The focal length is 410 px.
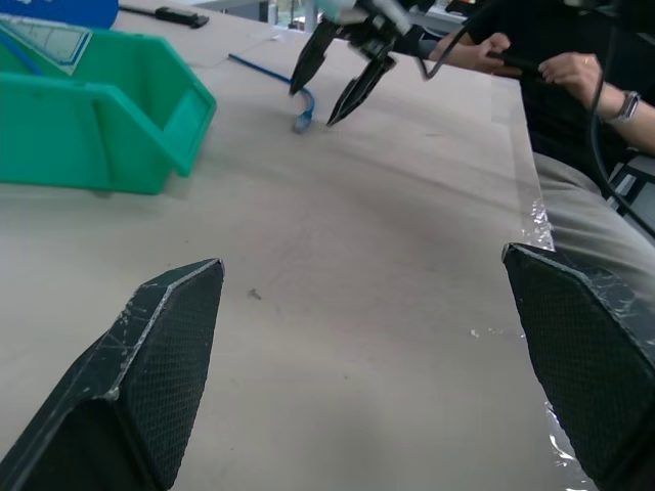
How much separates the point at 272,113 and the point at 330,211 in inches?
6.71

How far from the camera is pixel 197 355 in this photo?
0.081m

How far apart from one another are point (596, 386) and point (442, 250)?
20.6cm

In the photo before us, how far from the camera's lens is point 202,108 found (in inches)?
12.99

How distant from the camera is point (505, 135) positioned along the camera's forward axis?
45.3 centimetres

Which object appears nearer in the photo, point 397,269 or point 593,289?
point 593,289

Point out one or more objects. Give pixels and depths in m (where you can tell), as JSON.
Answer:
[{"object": "blue cable", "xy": [311, 103]}, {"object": "bin", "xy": [101, 129], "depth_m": 0.244}, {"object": "counter", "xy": [357, 225], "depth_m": 0.279}]

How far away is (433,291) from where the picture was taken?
23.6cm

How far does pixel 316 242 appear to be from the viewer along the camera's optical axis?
0.259 m

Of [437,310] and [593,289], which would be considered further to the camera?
[437,310]

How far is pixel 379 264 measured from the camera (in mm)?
250

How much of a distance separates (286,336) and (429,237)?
0.423 feet

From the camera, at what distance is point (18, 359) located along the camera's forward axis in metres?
0.175

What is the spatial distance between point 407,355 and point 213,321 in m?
0.127

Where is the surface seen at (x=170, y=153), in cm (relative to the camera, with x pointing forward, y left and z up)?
(25.5, 9.9, 5.9)

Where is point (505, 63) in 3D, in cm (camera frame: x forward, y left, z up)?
(86.5, -38.4, 39.7)

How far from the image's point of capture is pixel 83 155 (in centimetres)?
25.7

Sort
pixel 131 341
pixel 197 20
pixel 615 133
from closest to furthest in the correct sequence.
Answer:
pixel 131 341
pixel 197 20
pixel 615 133
